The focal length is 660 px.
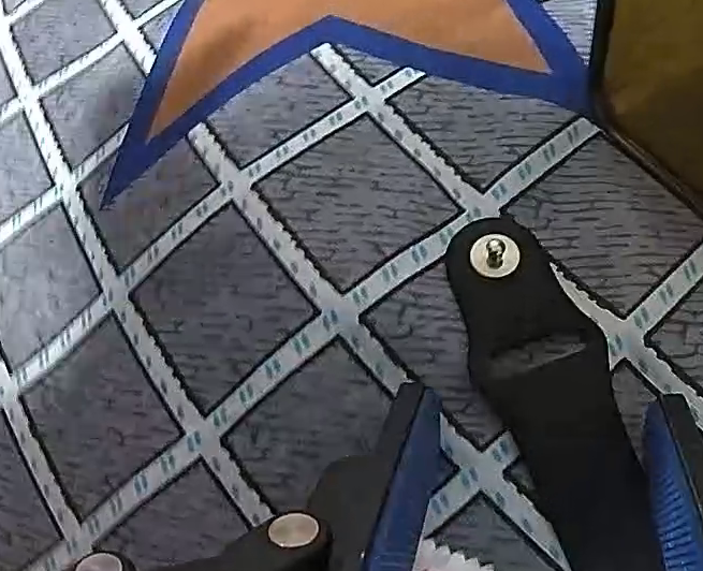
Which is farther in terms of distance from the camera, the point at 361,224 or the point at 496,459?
the point at 361,224

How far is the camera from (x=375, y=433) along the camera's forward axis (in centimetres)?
12.5

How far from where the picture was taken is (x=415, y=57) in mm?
164

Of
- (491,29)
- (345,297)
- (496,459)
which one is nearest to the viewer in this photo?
(496,459)

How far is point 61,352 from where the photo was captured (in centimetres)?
15.0

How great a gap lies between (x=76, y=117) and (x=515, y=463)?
0.154 meters

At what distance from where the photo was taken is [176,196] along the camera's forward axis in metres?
0.160

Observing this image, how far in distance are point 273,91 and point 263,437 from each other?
0.287 feet

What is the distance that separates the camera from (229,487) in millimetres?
128

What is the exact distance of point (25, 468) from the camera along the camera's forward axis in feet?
0.458

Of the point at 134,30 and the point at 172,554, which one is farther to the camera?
the point at 134,30

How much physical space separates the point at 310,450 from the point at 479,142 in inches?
3.09

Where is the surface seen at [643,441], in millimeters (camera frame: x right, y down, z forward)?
(52, 30, 110)

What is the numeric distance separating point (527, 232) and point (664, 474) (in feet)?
0.194

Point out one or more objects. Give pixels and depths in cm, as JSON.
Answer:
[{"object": "black strap", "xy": [561, 403], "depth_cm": 11.4}]

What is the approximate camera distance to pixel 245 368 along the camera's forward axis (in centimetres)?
13.7

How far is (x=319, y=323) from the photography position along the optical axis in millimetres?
137

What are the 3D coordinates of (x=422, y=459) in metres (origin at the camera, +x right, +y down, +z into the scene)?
(0.011, 0.029, 0.107)
